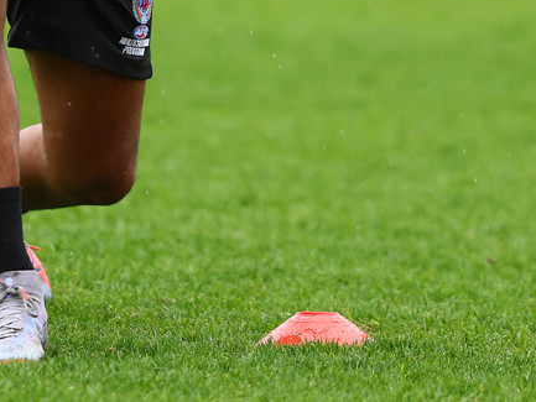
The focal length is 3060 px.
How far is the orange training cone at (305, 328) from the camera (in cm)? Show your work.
Opposite edges: (262, 337), (366, 340)
Real span ~ 28.2 cm
Span in pixels = sqrt((366 - 262)**2 + (340 - 337)**2) = 104 px
Distance = focal length * real span / span in pixels = 3060 * 28.2 / 104 = 829.7 cm
